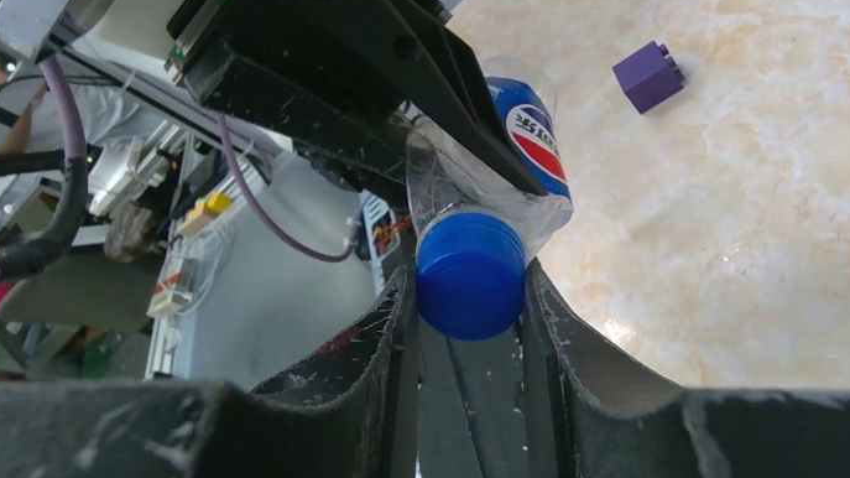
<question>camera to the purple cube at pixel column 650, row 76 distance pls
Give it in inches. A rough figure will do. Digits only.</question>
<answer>16</answer>
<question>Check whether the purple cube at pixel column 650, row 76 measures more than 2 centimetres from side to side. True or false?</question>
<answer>true</answer>
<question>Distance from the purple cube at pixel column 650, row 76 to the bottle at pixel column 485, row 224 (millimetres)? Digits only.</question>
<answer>302</answer>
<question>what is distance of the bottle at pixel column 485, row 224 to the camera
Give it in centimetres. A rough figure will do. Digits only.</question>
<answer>14</answer>
